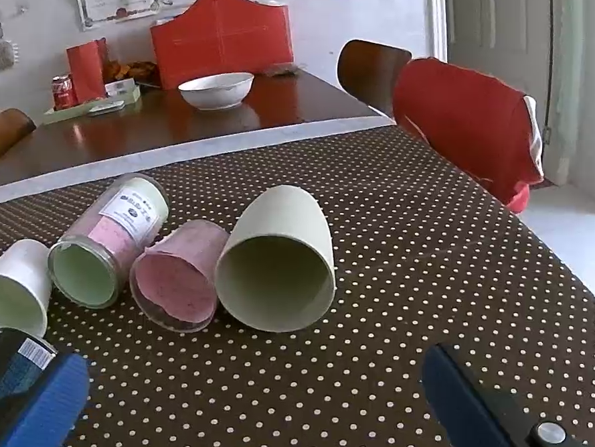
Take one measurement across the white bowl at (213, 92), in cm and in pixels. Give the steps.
Physical span ≈ 14.8 cm
Edges: (183, 97), (251, 87)
Span in pixels = √((251 - 183)² + (97 - 87)²) = 69 px
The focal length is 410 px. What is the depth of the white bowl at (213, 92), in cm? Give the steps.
Depth = focal length · physical span / span in pixels = 410 · 14.8 / 69 = 87.9 cm
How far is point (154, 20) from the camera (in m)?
1.24
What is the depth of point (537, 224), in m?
1.61
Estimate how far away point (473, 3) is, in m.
1.88
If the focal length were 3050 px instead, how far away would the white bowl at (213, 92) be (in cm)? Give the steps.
Depth = focal length · physical span / span in pixels = 3050 · 14.8 / 69 = 654.2 cm
